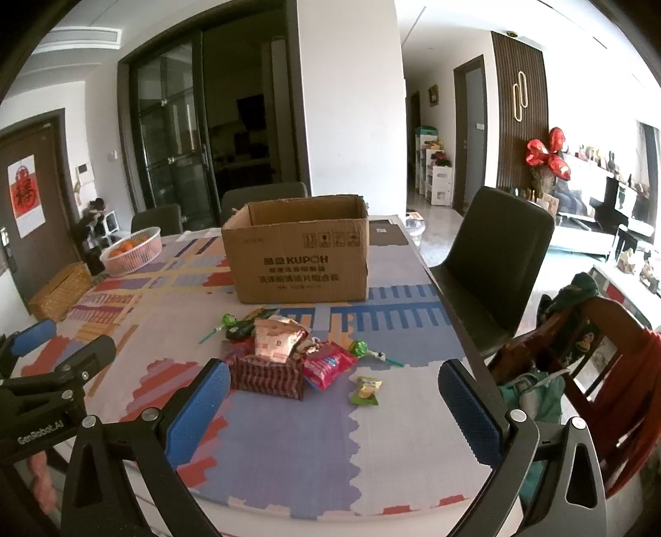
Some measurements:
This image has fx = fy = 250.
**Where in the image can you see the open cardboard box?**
(299,251)

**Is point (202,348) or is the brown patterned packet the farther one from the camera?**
Point (202,348)

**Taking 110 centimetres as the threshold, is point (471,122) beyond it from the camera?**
Yes

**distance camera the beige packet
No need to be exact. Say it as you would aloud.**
Thirty-one centimetres

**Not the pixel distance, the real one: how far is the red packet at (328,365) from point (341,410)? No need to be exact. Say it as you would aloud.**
Six centimetres

